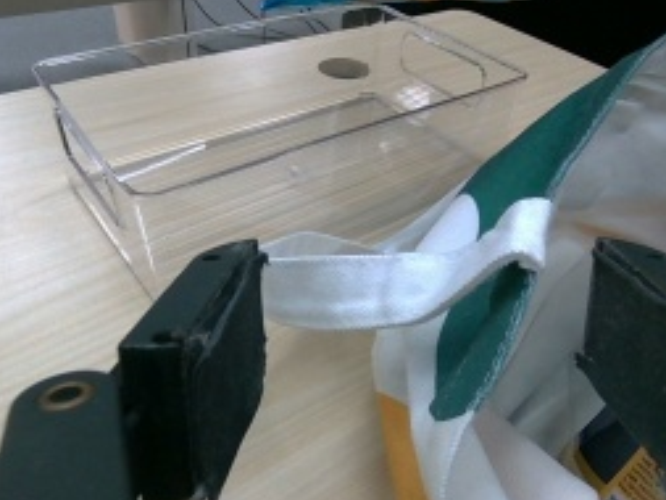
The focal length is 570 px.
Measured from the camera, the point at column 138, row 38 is 1.999 metres away.
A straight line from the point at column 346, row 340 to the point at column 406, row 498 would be 0.104 metres long.
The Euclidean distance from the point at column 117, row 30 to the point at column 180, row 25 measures 0.672 metres.
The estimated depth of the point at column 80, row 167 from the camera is 0.352 metres.
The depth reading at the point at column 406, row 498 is 0.193 metres.
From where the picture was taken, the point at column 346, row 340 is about 0.288 metres away.
